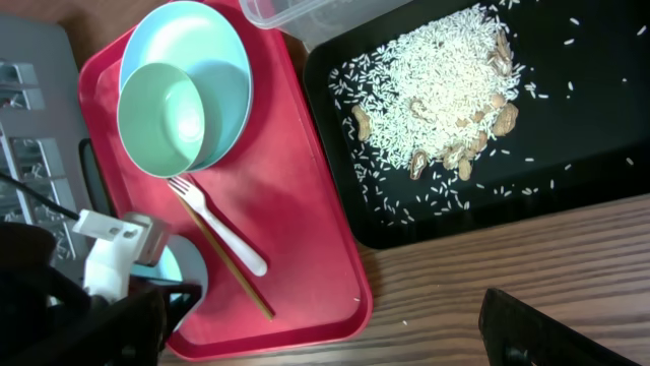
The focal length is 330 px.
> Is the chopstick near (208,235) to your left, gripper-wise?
Yep.
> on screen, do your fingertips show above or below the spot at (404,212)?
Below.
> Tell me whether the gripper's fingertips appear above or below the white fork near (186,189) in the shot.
Below.
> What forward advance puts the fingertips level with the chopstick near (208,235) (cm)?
26.1 cm.
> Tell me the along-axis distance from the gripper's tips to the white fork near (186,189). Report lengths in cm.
28.5 cm.
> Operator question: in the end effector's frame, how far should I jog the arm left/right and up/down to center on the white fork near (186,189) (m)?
Left by 0.165 m / down by 0.102 m.
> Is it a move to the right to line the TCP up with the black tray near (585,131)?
Yep.
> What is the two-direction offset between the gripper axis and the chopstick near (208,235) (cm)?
Left by 13.8 cm / down by 15.1 cm.
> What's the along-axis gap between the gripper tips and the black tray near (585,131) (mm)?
180 mm.
